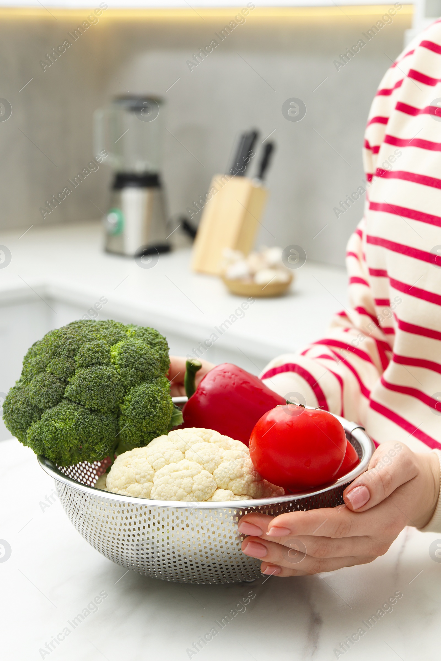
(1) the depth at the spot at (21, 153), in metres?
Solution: Estimated at 2.431 m.
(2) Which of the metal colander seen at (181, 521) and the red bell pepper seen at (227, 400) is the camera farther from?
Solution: That's the red bell pepper.
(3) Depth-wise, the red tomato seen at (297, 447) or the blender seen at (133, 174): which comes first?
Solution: It looks like the red tomato is nearer.
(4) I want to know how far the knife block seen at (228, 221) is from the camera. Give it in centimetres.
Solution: Roughly 199.4 cm from the viewpoint.
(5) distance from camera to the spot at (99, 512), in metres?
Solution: Its depth is about 0.808 m.
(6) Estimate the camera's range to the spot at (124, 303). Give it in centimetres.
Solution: Maybe 178.3 cm.
